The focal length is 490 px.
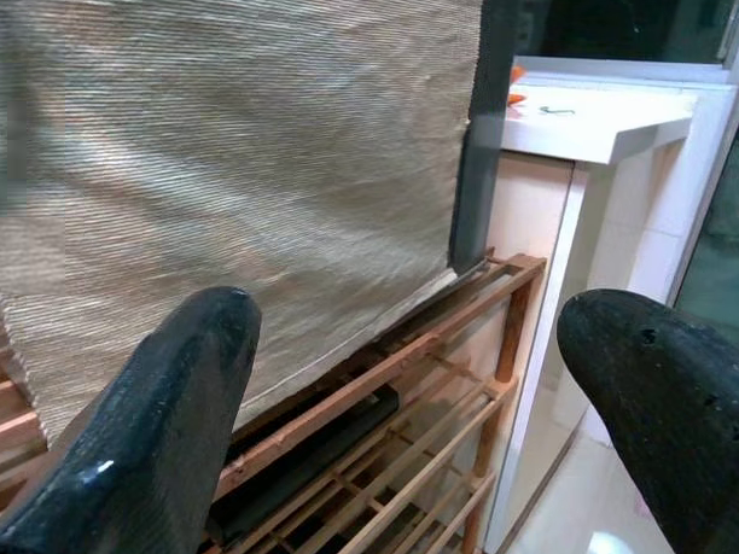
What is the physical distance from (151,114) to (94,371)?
0.108 meters

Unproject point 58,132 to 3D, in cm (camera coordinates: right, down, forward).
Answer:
(-11.4, -5.3, 17.5)

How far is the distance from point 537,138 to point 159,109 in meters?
0.466

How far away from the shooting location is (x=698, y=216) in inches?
35.95

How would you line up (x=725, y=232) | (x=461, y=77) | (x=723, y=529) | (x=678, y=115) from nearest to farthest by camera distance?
(x=723, y=529), (x=461, y=77), (x=678, y=115), (x=725, y=232)

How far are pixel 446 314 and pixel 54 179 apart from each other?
0.346 meters

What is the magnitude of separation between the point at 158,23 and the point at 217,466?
0.566ft

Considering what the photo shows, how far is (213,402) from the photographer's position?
0.078 m

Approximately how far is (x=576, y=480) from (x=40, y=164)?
43.46 inches

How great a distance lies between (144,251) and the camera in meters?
0.203

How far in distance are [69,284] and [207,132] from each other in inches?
3.29

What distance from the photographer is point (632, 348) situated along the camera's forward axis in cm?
7.8

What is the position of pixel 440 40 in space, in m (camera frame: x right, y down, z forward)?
(0.047, -0.159, 0.321)

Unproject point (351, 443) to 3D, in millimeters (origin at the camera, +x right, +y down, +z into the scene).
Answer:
(-20, 180, 523)

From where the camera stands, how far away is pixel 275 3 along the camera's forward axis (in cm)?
21.6

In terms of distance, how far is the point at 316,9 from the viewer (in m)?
0.234

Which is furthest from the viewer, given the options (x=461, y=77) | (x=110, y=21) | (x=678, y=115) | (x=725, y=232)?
(x=725, y=232)

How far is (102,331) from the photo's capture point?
19.9cm

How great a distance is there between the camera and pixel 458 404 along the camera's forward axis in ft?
2.081

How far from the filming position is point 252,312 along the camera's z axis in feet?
0.330

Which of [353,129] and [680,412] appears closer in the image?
[680,412]

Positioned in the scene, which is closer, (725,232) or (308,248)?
(308,248)

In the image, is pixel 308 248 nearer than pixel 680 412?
No
